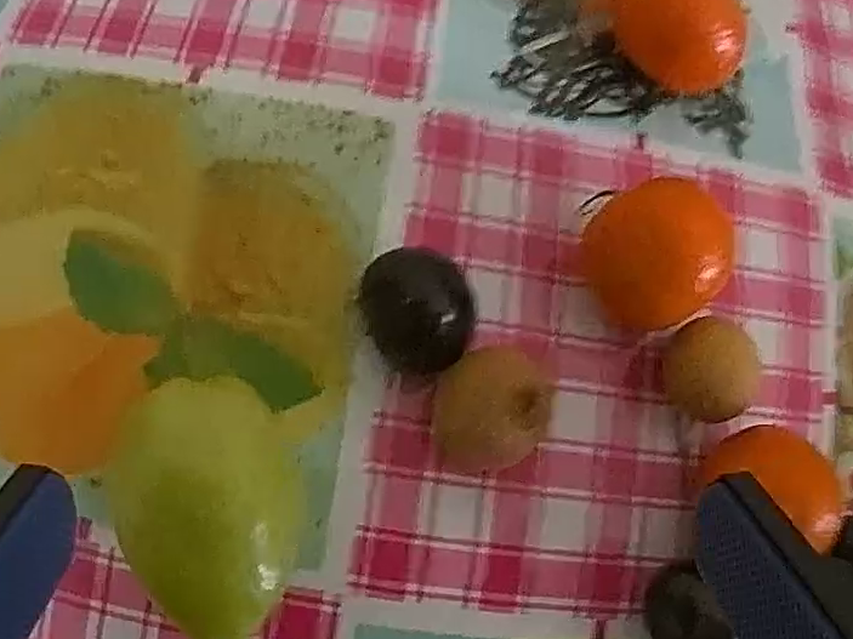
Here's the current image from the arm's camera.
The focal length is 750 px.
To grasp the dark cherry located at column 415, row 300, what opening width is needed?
2.4 centimeters.
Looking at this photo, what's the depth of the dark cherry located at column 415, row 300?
15.3 centimeters.
